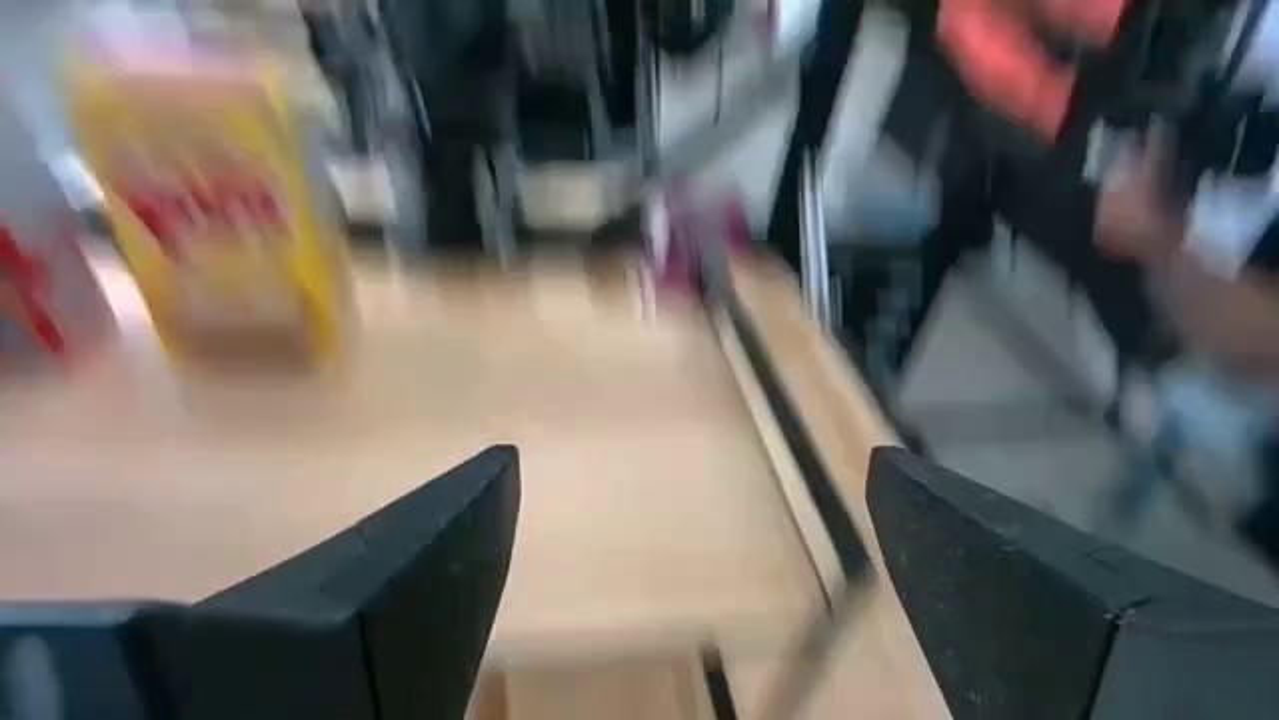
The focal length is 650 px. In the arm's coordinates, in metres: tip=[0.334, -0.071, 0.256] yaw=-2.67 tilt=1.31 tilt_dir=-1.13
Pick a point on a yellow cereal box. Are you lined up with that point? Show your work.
Yellow cereal box: pixel (228, 239)
Where the gripper would land if it went straight down: below the image
Offset right in the image ≈ -0.170 m
Offset up in the image ≈ 0.157 m
Image right, in the arm's axes = (cos(yaw), sin(yaw)) = (cos(-2.67), sin(-2.67)) = (-0.891, -0.454)
Image up, in the arm's axes = (-sin(yaw), cos(yaw)) = (0.454, -0.891)
Move = offset right × image right + offset up × image up = -0.170 × (-0.891, -0.454) + 0.157 × (0.454, -0.891) = (0.223, -0.063) m
Target = tip + move = (0.334, -0.071) + (0.223, -0.063) = (0.557, -0.134) m
Length of the move = √(0.223² + (-0.063)²) = 0.232 m
Lined up (within 0.02 m)? 0.232 ≥ 0.02, so no
